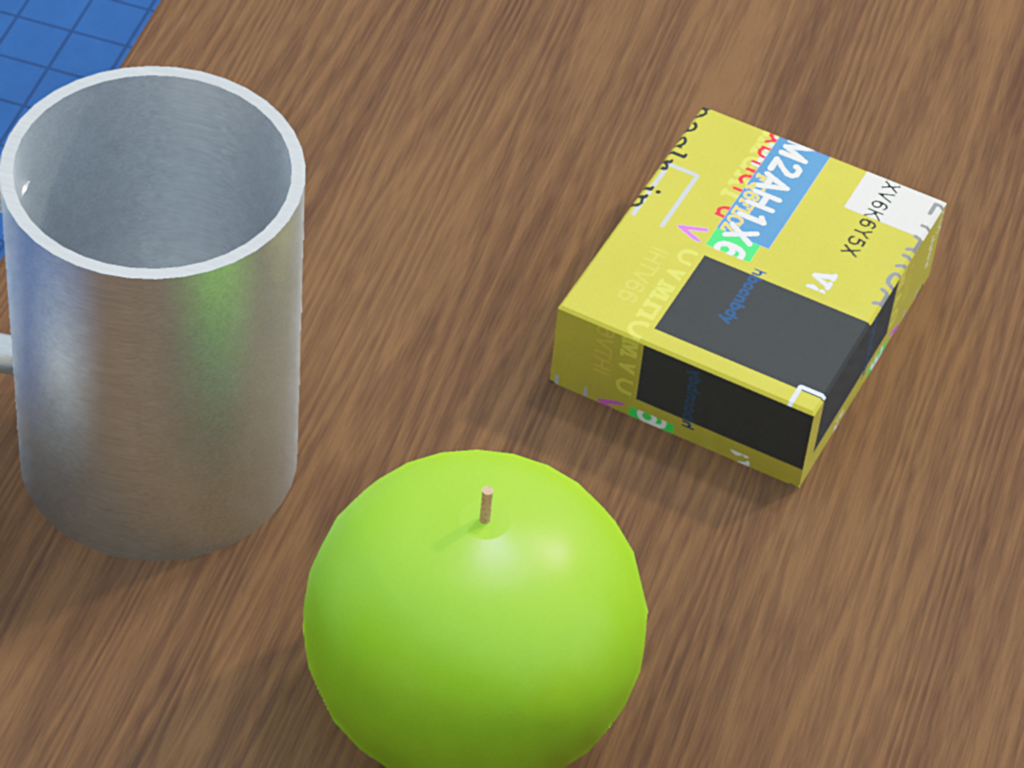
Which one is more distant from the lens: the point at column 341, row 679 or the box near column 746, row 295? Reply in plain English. Seen from the camera, of the point at column 341, row 679 and the box near column 746, row 295 the further one is the box near column 746, row 295.
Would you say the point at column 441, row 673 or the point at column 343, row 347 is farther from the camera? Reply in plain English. Seen from the camera, of the point at column 441, row 673 and the point at column 343, row 347 the further one is the point at column 343, row 347.
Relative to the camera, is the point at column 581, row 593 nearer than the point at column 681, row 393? yes
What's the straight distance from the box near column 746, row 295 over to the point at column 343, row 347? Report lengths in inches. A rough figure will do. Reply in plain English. The distance from the box near column 746, row 295 to the point at column 343, row 347 is 4 in.
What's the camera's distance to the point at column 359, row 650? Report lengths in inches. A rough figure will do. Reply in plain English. From where the picture was taken, the point at column 359, row 650 is about 28 in away.
